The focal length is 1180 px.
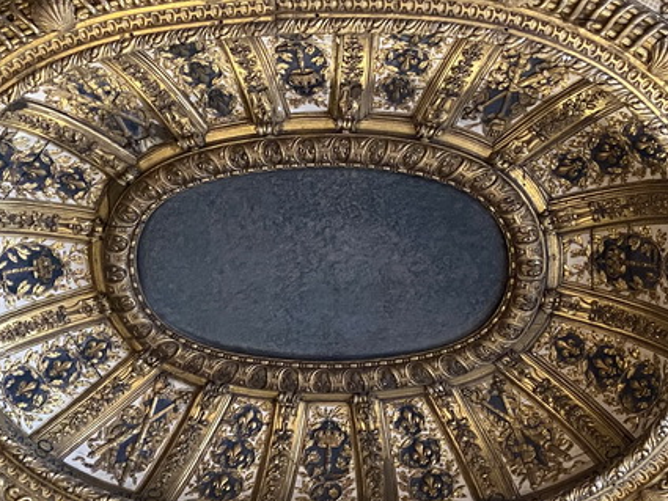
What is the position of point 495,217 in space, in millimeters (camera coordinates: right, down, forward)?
(942, -191, 6881)

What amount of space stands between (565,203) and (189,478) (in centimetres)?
288

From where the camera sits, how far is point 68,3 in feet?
19.4

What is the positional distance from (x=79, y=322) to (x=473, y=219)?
249 cm

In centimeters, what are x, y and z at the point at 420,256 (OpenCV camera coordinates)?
(51, 4, 700)

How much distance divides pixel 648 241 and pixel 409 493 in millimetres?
2165

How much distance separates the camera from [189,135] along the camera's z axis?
268 inches

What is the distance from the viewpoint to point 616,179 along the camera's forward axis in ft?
21.8

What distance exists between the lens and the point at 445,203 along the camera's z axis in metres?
6.89

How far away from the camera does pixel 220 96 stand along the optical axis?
667cm

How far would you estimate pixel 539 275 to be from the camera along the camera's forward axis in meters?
6.92

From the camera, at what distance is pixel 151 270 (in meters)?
7.11

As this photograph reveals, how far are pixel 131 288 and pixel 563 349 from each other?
2628mm

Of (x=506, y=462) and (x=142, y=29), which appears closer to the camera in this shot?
(x=142, y=29)

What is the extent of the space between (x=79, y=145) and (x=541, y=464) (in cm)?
337

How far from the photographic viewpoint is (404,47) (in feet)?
20.9

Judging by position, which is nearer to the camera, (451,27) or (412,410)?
(451,27)

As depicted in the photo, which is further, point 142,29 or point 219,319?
point 219,319

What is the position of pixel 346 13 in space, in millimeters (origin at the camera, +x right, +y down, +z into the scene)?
(63, -1192, 5962)

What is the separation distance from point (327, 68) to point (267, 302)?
149cm

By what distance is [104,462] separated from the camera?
741 centimetres
